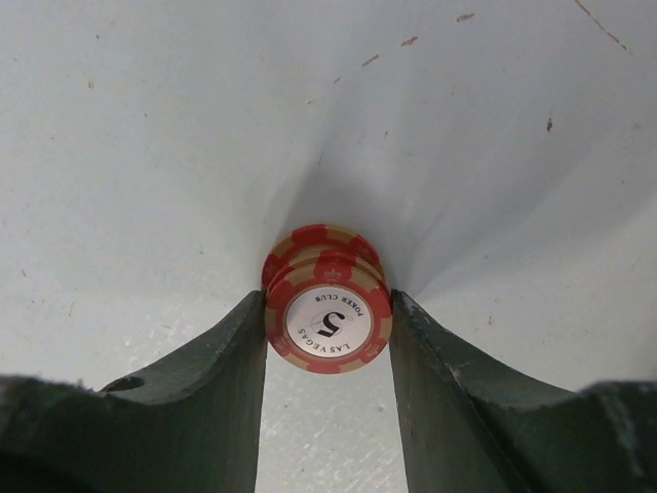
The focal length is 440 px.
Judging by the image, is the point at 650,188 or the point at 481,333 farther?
the point at 481,333

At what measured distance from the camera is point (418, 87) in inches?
4.82

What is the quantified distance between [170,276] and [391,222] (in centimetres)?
7.6

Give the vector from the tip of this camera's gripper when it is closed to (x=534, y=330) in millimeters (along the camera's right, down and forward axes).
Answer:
(72, 12, 4)

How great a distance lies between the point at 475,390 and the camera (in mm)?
66

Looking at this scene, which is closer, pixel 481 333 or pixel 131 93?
pixel 131 93

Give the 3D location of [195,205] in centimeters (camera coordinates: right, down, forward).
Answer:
(-4.2, -1.3, 14.0)

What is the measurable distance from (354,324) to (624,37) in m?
0.107

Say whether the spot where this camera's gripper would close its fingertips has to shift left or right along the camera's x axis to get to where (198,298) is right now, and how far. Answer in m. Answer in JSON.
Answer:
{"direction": "left", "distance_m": 0.046}

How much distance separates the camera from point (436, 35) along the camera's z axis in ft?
0.383

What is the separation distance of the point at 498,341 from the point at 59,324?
0.159 meters

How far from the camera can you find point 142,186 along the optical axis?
0.138 m

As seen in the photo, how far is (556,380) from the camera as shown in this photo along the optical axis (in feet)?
0.532

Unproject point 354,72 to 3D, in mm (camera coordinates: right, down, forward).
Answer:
(7, -48, 122)

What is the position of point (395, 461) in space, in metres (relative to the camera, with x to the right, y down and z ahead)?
(0.028, 0.090, 0.183)

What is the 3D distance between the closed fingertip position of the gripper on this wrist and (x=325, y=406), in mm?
50

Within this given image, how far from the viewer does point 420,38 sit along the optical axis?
0.385ft

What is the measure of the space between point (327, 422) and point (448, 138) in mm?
117

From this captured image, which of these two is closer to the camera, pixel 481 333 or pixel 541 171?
pixel 541 171

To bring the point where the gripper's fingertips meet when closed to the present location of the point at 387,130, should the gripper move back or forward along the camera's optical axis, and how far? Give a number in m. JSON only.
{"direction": "back", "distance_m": 0.022}

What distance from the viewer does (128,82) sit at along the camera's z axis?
125 millimetres

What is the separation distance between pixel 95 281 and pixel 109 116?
5.8cm

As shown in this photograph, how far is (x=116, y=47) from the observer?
0.121 meters

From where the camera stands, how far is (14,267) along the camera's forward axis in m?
0.152

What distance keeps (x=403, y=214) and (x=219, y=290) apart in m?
0.068
